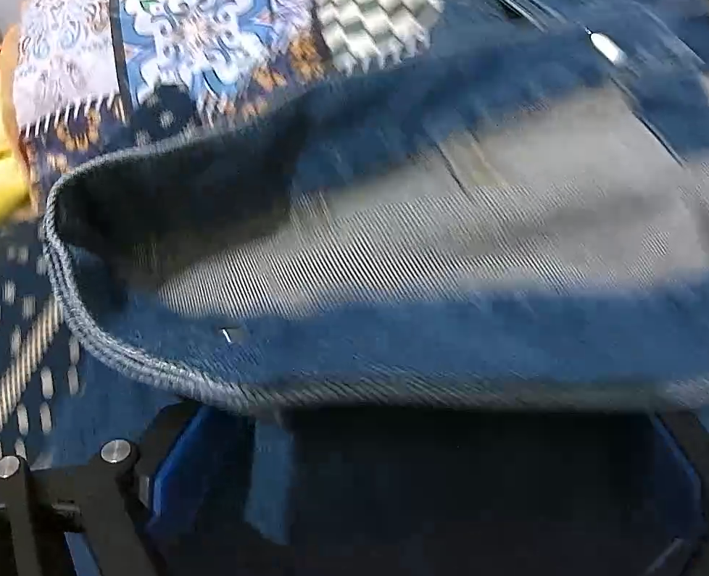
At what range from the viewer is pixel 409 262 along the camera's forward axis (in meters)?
0.125

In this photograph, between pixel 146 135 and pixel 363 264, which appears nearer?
pixel 363 264

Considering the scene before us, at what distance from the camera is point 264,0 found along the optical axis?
30.7 centimetres

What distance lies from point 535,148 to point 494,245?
0.039 meters

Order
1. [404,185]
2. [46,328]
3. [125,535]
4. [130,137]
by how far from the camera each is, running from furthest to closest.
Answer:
[130,137] → [46,328] → [404,185] → [125,535]

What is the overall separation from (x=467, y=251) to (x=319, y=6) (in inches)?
9.71

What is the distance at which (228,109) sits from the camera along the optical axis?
30.1cm

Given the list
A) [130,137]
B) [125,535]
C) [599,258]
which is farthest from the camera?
[130,137]

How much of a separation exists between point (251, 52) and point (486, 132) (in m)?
0.251

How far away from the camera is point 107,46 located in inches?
10.88

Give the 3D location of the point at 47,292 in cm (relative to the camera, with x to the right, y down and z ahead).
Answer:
(-18.6, 0.9, 22.1)

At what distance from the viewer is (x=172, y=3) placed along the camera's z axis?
0.940 ft

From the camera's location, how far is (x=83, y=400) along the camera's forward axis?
0.595ft

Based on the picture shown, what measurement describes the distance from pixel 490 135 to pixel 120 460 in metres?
0.138

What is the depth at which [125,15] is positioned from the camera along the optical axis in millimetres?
276

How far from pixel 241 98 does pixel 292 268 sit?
0.219 m

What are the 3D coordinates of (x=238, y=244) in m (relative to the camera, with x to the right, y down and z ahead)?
(-0.038, -0.013, 0.141)

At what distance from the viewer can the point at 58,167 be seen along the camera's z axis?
0.288 metres

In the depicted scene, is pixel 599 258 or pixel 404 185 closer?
pixel 599 258

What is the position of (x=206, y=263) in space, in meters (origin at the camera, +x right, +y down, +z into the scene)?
(-0.048, -0.007, 0.139)

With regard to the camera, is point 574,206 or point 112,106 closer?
point 574,206

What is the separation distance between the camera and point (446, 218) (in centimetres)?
12.7

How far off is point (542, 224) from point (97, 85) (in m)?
0.334
